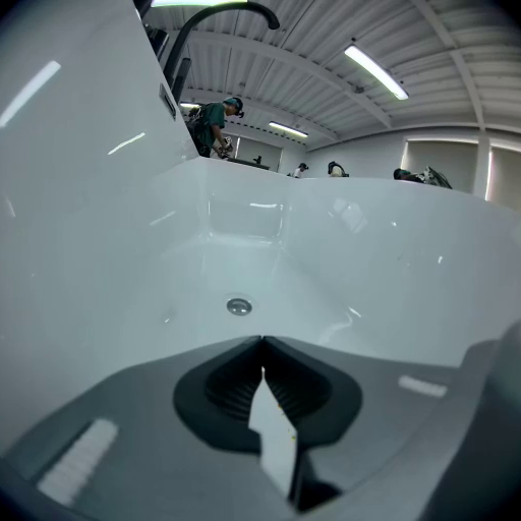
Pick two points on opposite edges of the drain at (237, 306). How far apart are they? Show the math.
True size ≈ 6.5 cm
Endpoints: (227, 303), (250, 310)
Apparent size = √((250 − 227)² + (310 − 303)²) = 24 px
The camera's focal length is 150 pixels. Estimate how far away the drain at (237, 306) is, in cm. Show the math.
Depth = focal length × true size / apparent size = 150 × 6.5 / 24 = 40.6 cm
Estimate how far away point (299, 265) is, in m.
0.726
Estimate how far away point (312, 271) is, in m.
0.667
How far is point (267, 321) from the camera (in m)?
0.364
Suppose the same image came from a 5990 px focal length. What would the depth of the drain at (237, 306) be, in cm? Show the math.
Depth = focal length × true size / apparent size = 5990 × 6.5 / 24 = 1622.3 cm
